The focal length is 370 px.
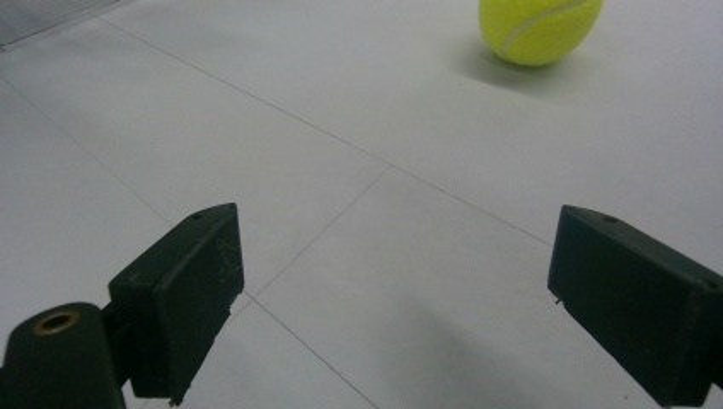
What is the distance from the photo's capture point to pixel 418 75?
24.1cm

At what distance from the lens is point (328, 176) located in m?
0.19

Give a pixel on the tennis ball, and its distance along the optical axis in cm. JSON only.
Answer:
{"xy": [539, 28], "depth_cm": 20.0}

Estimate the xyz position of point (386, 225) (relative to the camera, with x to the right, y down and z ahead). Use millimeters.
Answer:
(12, 9, 169)

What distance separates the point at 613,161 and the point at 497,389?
0.428 ft

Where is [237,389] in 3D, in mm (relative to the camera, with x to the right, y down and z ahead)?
(-43, 64, 129)

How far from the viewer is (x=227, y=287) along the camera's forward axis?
0.09m

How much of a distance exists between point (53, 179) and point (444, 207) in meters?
0.21

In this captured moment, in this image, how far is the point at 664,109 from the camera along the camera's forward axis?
204 millimetres

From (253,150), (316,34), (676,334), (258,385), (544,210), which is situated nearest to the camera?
(676,334)

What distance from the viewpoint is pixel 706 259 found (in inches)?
5.72

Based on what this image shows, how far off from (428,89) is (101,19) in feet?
1.00

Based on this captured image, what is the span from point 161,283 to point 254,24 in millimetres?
294

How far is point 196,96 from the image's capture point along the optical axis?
244 millimetres

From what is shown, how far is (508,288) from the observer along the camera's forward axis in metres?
0.14

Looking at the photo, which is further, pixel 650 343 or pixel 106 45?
pixel 106 45

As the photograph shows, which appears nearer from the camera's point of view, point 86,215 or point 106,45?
point 86,215

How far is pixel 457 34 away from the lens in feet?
0.89
